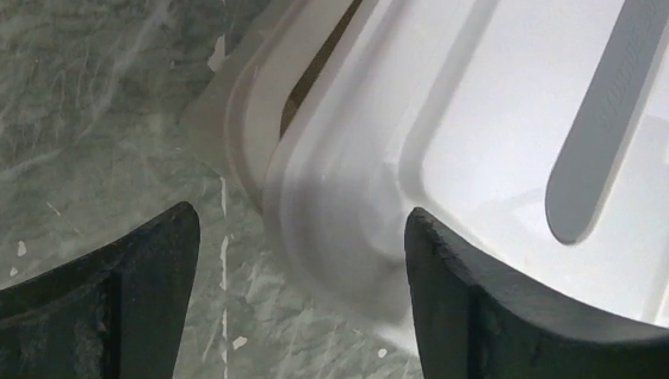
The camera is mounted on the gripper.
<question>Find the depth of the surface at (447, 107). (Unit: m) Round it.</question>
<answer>0.16m</answer>
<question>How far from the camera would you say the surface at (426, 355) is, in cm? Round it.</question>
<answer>12cm</answer>
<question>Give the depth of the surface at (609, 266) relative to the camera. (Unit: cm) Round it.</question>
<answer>22cm</answer>
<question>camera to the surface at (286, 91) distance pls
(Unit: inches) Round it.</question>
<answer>6in</answer>
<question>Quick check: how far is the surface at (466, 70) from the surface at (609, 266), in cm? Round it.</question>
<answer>12cm</answer>
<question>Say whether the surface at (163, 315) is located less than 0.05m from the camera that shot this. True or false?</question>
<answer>false</answer>
